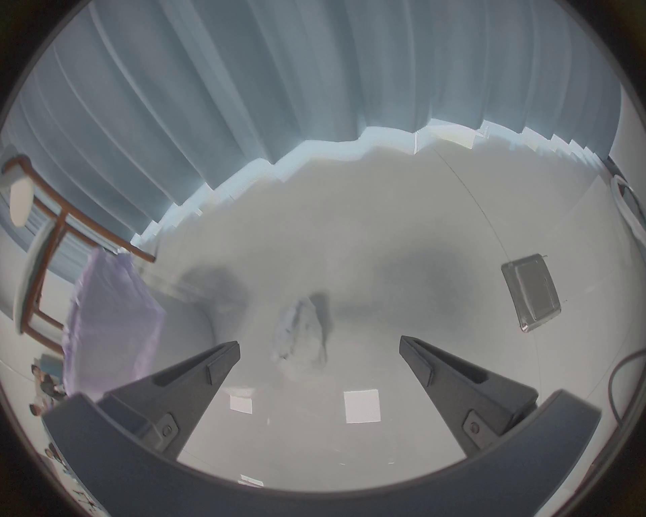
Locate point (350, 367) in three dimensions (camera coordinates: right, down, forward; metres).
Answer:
(0.037, 0.145, 0.207)

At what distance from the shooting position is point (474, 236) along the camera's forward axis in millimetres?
223

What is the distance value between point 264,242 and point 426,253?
0.297 m

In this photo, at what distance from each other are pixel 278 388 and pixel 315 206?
1.086 feet

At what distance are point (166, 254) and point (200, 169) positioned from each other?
302mm

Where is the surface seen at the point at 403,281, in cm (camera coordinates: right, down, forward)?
(11.6, 3.3, 23.4)

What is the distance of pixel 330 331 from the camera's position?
237mm

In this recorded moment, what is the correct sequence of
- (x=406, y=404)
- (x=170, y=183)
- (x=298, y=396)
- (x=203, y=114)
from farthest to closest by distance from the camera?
(x=170, y=183), (x=203, y=114), (x=298, y=396), (x=406, y=404)

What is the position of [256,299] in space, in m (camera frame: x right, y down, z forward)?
(-0.118, 0.073, 0.298)

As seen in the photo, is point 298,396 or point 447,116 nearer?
point 298,396

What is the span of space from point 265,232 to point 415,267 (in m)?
0.295

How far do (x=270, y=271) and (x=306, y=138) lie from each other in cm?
40.8

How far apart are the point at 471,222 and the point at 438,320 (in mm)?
177

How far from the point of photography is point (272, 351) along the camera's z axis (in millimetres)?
249

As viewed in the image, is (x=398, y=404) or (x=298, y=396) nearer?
(x=398, y=404)

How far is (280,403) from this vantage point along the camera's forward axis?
208 millimetres

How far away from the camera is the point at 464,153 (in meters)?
0.295

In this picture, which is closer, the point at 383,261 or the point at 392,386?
the point at 392,386

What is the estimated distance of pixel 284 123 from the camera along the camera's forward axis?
391 millimetres

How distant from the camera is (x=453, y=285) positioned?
0.682ft

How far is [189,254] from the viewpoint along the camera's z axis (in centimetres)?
41.8

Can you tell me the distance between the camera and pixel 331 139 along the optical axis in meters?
0.418

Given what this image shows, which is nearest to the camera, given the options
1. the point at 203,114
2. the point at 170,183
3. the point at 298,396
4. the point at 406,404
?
the point at 406,404
